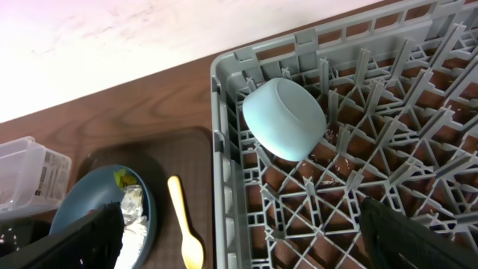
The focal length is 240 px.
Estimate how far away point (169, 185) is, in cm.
42.0
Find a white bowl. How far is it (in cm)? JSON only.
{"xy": [284, 119], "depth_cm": 29.9}
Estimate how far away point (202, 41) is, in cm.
49.6
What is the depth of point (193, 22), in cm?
45.7
